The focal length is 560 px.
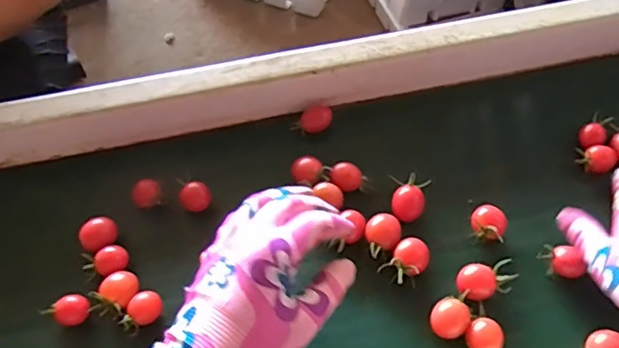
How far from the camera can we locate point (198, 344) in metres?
0.317

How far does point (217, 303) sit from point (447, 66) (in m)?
0.327

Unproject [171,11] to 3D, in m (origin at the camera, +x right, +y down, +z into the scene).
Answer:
(-0.350, -0.414, 1.401)

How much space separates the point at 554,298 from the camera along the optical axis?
43.3cm

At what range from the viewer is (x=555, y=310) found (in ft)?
1.404

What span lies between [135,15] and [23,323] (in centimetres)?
110.3

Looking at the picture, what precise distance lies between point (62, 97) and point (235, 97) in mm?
148

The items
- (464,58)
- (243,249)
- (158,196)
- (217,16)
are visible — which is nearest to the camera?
(243,249)

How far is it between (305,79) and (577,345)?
0.992 feet

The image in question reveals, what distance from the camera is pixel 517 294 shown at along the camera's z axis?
1.440 feet

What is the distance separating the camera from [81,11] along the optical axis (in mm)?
1404

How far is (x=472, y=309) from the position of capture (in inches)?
16.47

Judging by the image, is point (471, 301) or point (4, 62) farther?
point (4, 62)

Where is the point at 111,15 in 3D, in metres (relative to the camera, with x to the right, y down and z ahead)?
(-0.502, -0.401, 1.397)

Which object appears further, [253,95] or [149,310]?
[253,95]

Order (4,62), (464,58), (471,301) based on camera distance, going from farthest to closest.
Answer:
(4,62)
(464,58)
(471,301)

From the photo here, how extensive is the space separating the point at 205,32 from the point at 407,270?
1.060m

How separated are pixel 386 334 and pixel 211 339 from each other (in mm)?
162

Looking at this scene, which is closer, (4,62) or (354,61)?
(354,61)

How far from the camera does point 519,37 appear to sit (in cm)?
52.4

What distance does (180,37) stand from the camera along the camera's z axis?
1.344m

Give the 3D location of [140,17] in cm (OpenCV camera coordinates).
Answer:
(-42.5, -39.4, 138.4)

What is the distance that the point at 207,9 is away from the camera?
1.416 m
